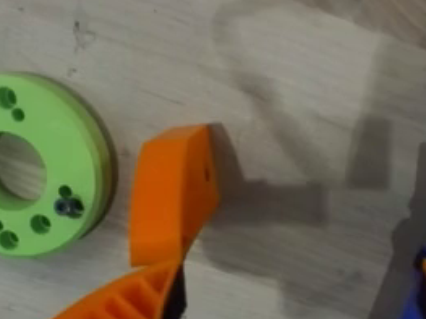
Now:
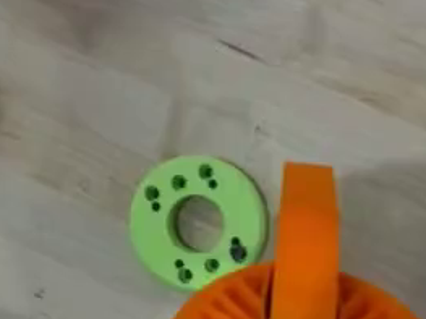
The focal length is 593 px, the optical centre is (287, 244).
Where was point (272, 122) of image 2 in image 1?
[96, 12]
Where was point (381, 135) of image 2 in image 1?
[252, 19]
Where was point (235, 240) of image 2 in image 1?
[65, 189]
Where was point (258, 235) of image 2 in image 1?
[94, 182]
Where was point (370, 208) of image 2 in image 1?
[248, 126]
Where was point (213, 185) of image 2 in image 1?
[19, 116]
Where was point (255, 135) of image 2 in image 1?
[74, 33]
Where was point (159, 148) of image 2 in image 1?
out of view
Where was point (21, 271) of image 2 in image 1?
out of view
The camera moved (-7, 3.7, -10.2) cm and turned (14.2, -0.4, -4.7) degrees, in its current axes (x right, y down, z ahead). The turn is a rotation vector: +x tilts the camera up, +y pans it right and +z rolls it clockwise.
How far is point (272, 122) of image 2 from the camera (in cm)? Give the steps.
In image 1: (96, 12)
Lens distortion: small
With the camera's turn undone = (96, 12) rotated by (-14.2, 0.4, 4.7) degrees = (125, 156)
Parallax in x = 125 - 272 = -147 px
Pixels from centre = 125 - 287 = -162 px
Depth = (focal length * move right - pixels from centre * move ahead) / parallax = (593 * (-7) - (-162) * (-10.2)) / (-147) = (-4151 - 1652.4) / (-147) = -5803.4 / (-147) = 39.5 cm
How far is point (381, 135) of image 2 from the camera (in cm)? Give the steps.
In image 1: (252, 19)
Lens distortion: small
With the camera's turn undone = (252, 19) rotated by (-14.2, 0.4, 4.7) degrees = (270, 174)
Parallax in x = 270 - 381 = -111 px
Pixels from centre = 270 - 287 = -17 px
Depth = (focal length * move right - pixels from centre * move ahead) / parallax = (593 * (-7) - (-17) * (-10.2)) / (-111) = (-4151 - 173.4) / (-111) = -4324.4 / (-111) = 39.0 cm
